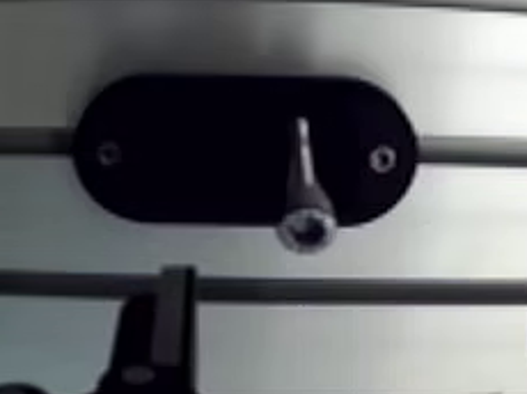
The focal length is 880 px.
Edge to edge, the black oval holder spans 4.5 cm.
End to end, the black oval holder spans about 10.4 cm.
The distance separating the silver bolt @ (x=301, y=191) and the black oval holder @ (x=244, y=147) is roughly 3.5 cm.
